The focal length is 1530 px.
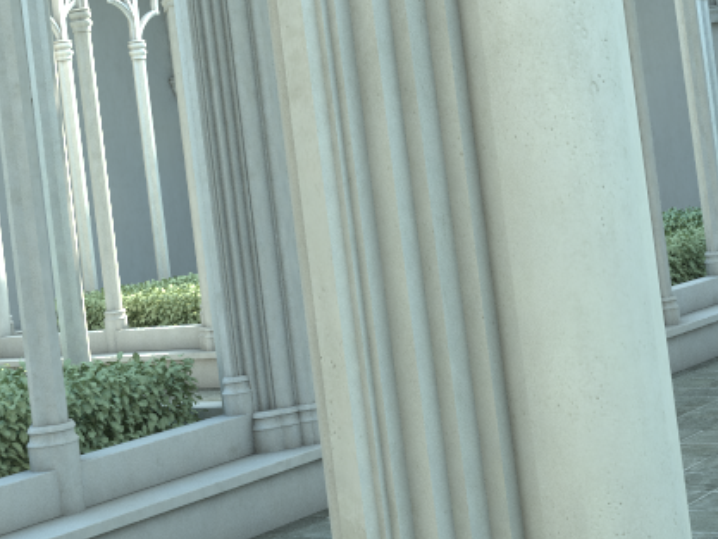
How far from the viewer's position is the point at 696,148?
14.0 m

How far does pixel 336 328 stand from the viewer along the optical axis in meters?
2.30

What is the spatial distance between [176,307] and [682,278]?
5450mm

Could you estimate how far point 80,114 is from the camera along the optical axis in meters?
24.7

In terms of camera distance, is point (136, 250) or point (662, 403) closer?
point (662, 403)

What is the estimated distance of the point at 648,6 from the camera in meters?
26.0

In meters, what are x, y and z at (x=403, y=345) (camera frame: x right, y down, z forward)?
(0.07, 0.11, 2.32)

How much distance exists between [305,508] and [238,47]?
264 centimetres

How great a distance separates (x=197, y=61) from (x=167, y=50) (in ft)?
59.0

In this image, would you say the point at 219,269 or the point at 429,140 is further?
the point at 219,269

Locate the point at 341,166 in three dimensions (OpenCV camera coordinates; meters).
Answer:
(-0.03, -0.16, 2.29)

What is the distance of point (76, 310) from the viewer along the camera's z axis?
10.0 metres

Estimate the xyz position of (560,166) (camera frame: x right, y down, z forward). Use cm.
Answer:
(31, -16, 230)

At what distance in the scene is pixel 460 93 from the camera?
2.34m

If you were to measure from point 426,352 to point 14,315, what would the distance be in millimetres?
21828

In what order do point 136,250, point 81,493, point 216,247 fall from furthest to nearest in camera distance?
point 136,250 > point 216,247 > point 81,493

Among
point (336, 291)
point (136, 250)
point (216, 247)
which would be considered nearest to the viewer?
point (336, 291)

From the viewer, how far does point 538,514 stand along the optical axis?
237 cm

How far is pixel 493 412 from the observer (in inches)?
92.8

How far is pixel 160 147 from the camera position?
85.7 feet

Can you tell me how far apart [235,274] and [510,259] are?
21.4ft

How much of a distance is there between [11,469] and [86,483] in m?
0.48

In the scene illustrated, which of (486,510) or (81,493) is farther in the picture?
(81,493)
